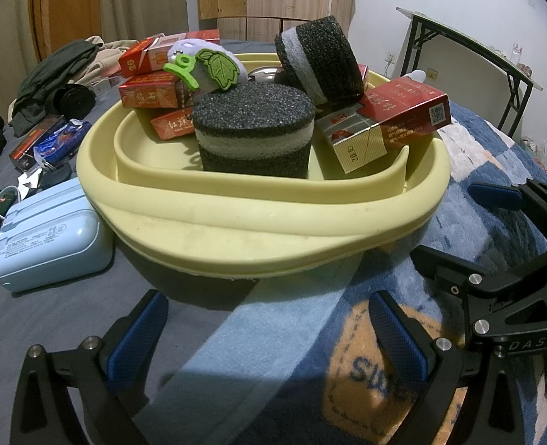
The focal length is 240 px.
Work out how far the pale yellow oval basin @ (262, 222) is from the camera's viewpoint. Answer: approximately 8.1 centimeters
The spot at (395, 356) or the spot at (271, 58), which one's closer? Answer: the spot at (395, 356)
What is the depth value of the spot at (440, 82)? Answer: approximately 116.0 centimeters
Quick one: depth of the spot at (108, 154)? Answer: approximately 13.0 centimeters
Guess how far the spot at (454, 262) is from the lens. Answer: approximately 8.9 centimeters
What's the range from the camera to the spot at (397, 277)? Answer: approximately 11.0 centimeters
